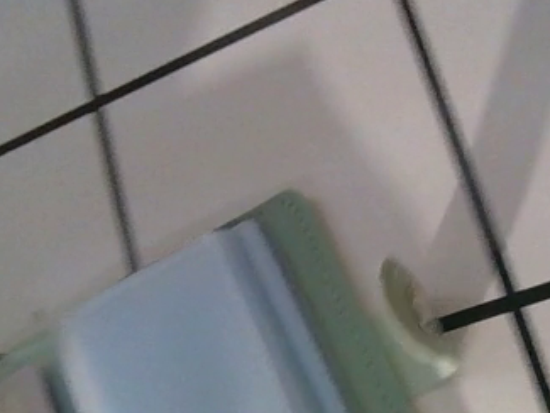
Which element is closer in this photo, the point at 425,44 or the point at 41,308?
the point at 425,44

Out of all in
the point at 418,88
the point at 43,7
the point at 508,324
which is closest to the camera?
the point at 508,324

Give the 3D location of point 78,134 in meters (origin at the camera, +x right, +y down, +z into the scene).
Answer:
(-0.062, -0.022, 0.220)

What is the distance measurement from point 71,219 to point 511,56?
0.453 feet

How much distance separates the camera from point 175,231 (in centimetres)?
19.9

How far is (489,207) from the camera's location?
16.5 centimetres

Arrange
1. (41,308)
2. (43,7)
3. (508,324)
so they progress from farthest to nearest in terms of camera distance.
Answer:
(43,7)
(41,308)
(508,324)

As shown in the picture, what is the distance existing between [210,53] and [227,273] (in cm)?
7.3

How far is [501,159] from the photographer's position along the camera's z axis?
0.167 metres

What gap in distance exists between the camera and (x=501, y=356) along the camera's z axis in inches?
6.14

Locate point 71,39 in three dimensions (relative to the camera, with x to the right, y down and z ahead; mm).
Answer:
(-66, -54, 230)

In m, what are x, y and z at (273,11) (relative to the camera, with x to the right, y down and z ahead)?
(0.000, -0.057, 0.202)

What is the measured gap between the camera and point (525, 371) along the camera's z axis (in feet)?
0.503

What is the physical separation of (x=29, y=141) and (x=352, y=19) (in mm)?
113

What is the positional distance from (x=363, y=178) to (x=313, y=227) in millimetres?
19

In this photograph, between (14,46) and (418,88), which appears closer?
(418,88)

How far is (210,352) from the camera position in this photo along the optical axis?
16.7 cm

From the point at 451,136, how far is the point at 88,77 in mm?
119

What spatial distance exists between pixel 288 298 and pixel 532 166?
70mm

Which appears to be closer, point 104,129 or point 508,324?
point 508,324

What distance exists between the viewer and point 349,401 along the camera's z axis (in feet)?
0.536

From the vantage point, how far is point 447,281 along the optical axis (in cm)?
16.5

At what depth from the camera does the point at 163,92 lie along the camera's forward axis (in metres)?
0.211
